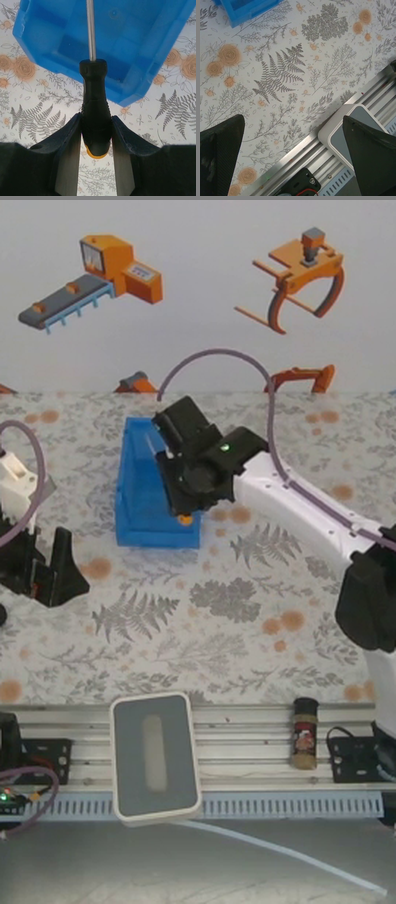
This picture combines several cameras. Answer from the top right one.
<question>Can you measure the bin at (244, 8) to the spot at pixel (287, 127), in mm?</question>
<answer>261 mm</answer>
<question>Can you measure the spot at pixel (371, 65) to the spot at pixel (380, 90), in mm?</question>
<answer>78 mm</answer>
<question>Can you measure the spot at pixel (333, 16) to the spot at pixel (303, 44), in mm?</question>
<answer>113 mm</answer>
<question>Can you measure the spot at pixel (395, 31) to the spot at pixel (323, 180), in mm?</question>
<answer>461 mm</answer>
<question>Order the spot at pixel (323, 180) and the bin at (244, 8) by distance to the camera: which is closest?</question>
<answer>The bin at (244, 8)</answer>
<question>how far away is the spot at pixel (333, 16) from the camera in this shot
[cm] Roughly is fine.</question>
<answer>41 cm</answer>
